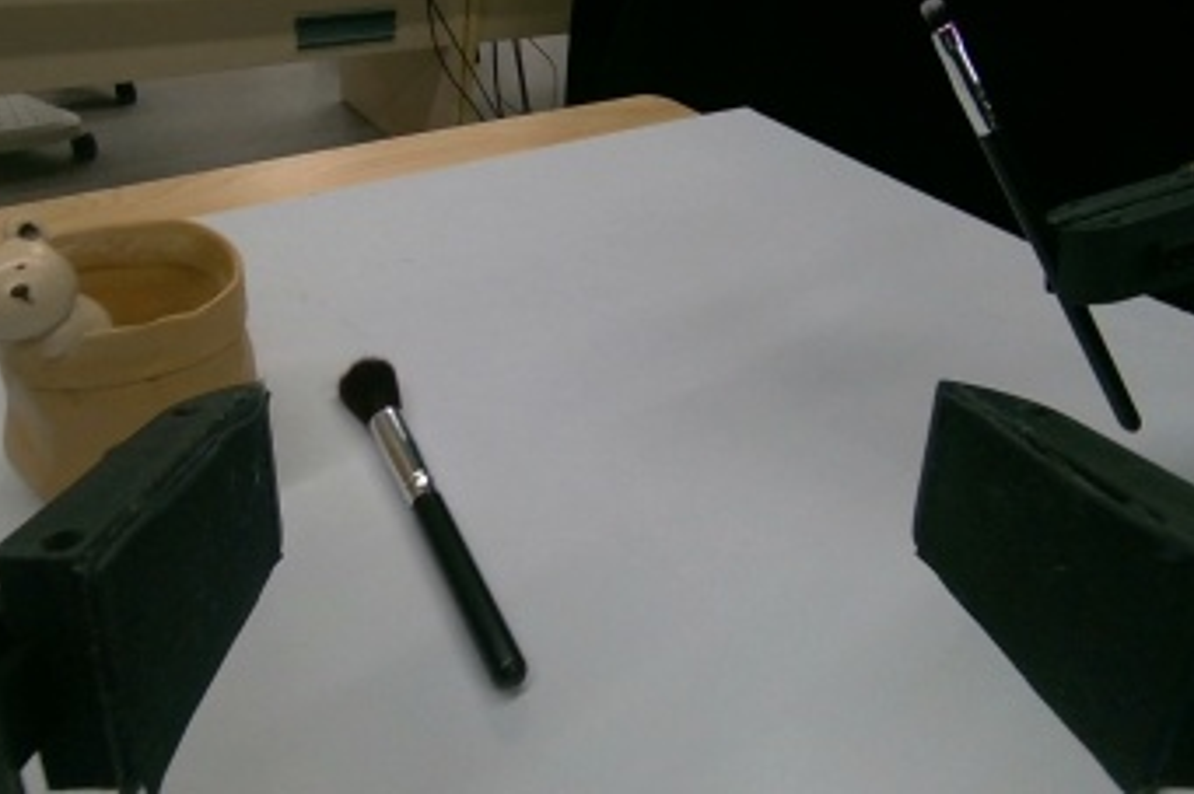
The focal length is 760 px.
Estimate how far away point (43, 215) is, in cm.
44.2
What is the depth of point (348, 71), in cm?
209.0
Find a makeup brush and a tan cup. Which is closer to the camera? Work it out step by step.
Makeup brush: at (372, 383), depth ≈ 30.6 cm
Tan cup: at (159, 271), depth ≈ 27.5 cm
Comparison: 27.5 < 30.6
Closer to the camera: tan cup
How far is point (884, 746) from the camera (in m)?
0.226
